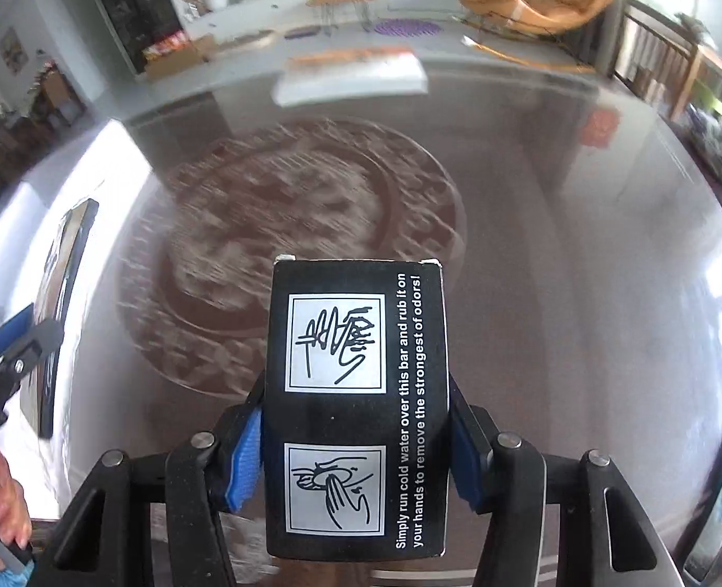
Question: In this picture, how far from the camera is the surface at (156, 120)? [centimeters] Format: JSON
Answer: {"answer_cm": 51.3}

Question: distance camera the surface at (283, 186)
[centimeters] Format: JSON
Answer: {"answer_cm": 33.6}

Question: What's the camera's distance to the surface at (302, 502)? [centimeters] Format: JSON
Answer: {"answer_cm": 7.8}

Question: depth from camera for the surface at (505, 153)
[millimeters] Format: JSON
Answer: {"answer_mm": 328}

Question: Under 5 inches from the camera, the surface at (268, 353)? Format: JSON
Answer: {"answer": true}

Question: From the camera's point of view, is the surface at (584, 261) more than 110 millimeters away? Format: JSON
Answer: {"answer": true}

